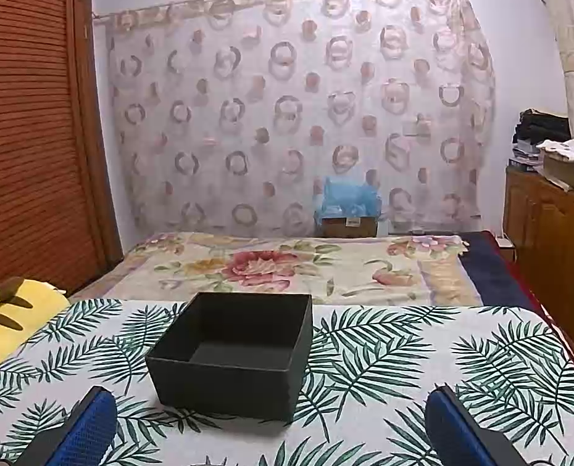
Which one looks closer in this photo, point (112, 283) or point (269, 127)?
point (112, 283)

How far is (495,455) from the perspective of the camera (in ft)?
0.222

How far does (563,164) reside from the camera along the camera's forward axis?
4.561 feet

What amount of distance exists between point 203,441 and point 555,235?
1.814 metres

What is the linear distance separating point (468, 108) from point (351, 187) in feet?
2.799

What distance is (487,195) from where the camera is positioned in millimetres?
2090

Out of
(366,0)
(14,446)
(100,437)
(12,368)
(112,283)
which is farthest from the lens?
(366,0)

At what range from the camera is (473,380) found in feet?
1.024

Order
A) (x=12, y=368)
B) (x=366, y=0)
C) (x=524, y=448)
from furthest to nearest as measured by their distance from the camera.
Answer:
(x=366, y=0), (x=12, y=368), (x=524, y=448)

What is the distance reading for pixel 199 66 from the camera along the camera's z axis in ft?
6.832

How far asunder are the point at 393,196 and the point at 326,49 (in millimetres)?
936

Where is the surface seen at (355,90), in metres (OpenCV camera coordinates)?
(0.392, -0.823, 2.049)

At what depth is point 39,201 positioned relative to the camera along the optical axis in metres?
1.070

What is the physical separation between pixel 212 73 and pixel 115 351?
2021 mm

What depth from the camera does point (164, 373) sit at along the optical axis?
29.6cm

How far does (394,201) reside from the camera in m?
2.177

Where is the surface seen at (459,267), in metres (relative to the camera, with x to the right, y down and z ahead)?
(0.603, 0.105, 1.232)

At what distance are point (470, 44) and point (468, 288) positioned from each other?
5.148ft

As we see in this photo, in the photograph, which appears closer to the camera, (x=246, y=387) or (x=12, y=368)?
(x=246, y=387)

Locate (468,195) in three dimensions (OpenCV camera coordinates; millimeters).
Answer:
(1071, -248, 2078)

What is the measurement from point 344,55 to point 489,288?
153.3 centimetres

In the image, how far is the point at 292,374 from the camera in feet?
0.942

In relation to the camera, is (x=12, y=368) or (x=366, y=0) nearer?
(x=12, y=368)
